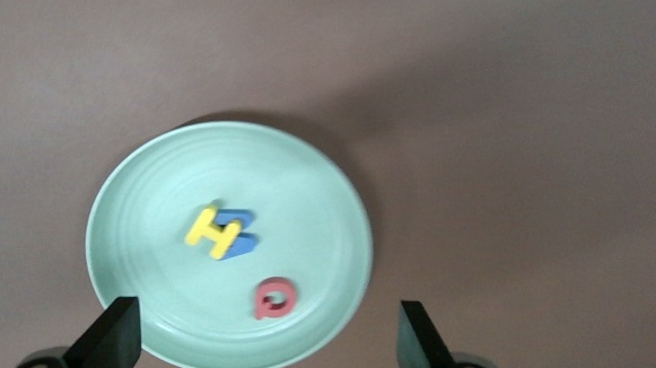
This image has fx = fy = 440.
Q: distance left right from fingers to the blue letter at <241, 241>? No need to be exact.
A: 32 mm to the left
Q: Is the pointing axis of your fingers within 30 mm of the red letter at <276, 300>?
A: No
Q: Approach-axis distance from fingertips to the blue letter at <241, 241>, please. No need to be exact.
A: Approximately 159 mm
Q: How far does the hand need to go straight ahead to be even with the red letter at <276, 300>? No need to be exact.
A: Approximately 172 mm
